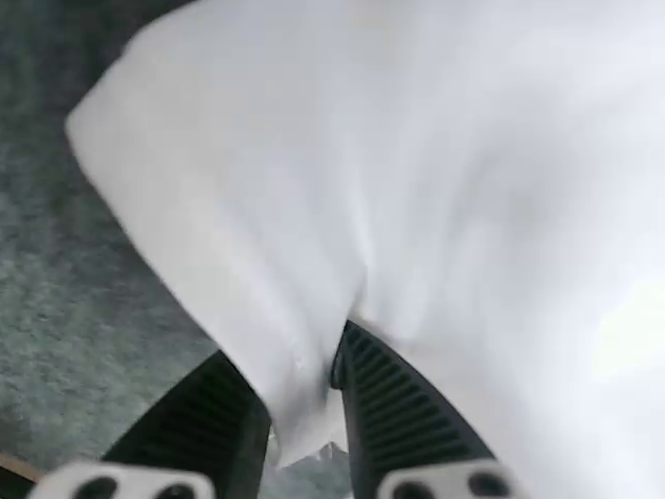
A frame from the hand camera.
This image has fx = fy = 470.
[request] Between pixel (30, 143) and pixel (636, 381), which is further from where the shot was taken?
[reply] Pixel (636, 381).
[request] Give me the range from the camera to pixel (107, 99).
[reply] About 0.115 m.
[request] How far apart, point to point, are pixel (286, 142) and pixel (107, 99)?
[reply] About 0.044 m.
[request] depth from camera for pixel (518, 445)
[reply] About 0.160 m.
[request] What's the spatial distance between pixel (30, 143) and pixel (518, 445)?
[reply] About 0.172 m.
[request] What is the distance between the camera and pixel (624, 254)?
[reply] About 0.132 m.
